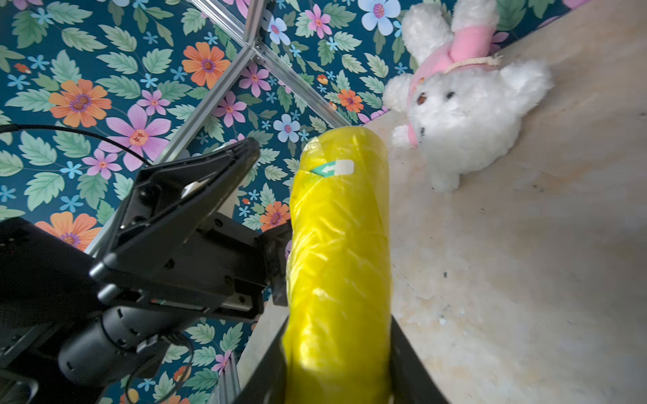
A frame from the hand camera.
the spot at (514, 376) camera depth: 17.2 cm
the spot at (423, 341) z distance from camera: 23.7 cm
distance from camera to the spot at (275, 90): 69.9 cm
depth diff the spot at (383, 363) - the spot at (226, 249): -8.9 cm
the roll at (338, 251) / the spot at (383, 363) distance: 3.4 cm
